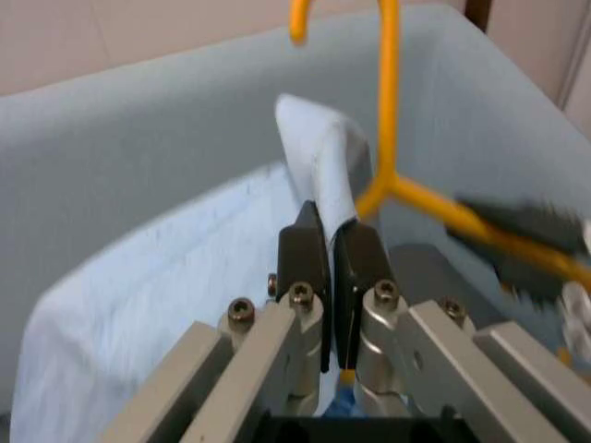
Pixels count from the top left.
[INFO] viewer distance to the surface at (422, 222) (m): 0.67
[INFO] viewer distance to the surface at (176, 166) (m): 0.51
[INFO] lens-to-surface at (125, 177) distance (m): 0.49
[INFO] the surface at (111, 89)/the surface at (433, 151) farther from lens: surface at (433, 151)
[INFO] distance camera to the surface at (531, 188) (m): 0.44
